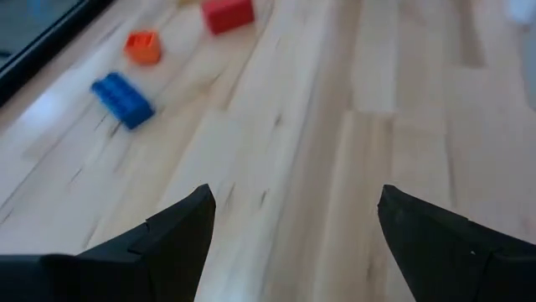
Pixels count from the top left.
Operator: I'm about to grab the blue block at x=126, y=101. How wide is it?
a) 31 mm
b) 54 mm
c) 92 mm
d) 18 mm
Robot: a) 31 mm
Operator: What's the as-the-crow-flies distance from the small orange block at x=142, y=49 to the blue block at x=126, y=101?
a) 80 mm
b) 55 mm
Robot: a) 80 mm
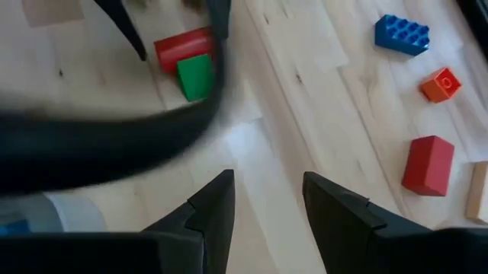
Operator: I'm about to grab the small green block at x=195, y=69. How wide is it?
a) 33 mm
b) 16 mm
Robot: a) 33 mm
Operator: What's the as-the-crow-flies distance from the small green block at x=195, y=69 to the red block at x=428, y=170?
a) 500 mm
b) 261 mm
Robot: b) 261 mm
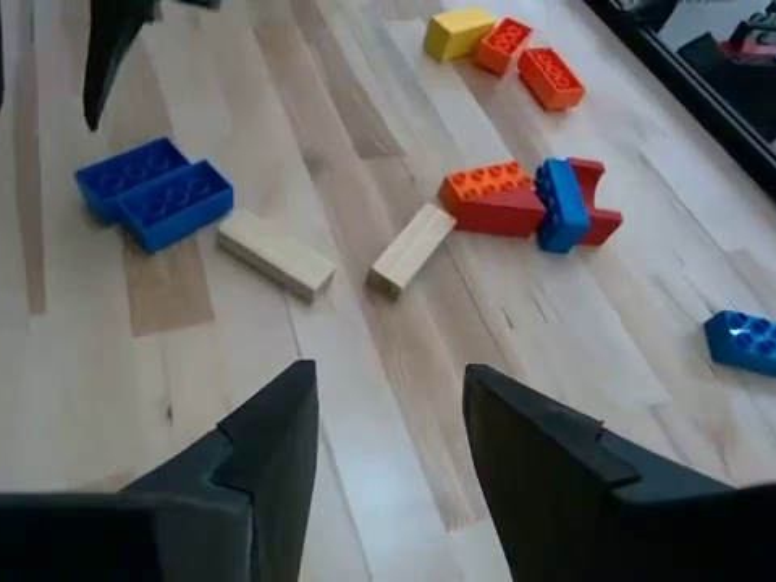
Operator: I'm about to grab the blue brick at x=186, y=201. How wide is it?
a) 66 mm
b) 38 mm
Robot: b) 38 mm
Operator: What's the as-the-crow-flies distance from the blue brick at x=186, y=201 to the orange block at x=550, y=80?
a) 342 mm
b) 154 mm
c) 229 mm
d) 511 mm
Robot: a) 342 mm
